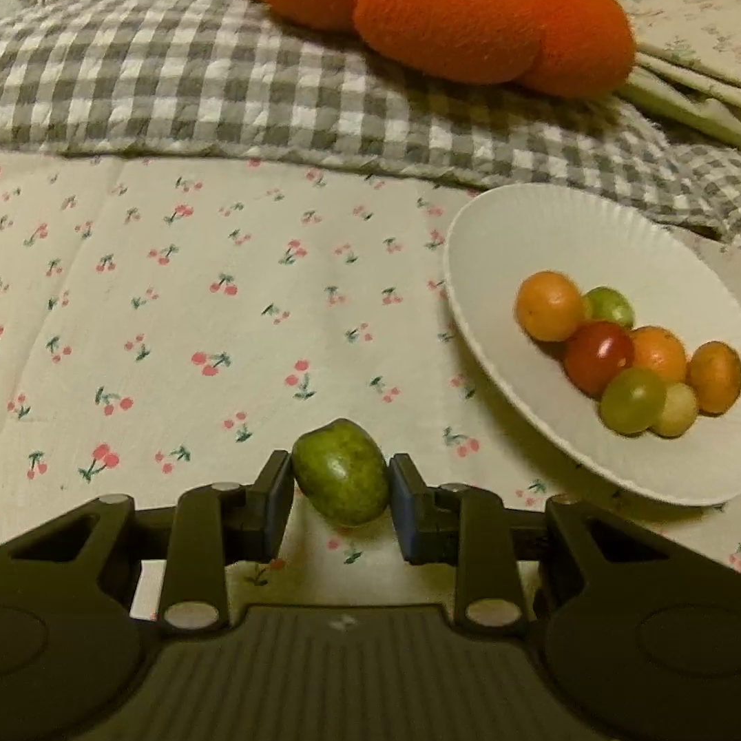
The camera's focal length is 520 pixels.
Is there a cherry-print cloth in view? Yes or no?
Yes.
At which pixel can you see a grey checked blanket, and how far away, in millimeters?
[212, 73], 292 mm
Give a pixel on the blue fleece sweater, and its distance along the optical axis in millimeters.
The camera can't see the blue fleece sweater from here.
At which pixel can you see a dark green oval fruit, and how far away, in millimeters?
[343, 472], 141 mm
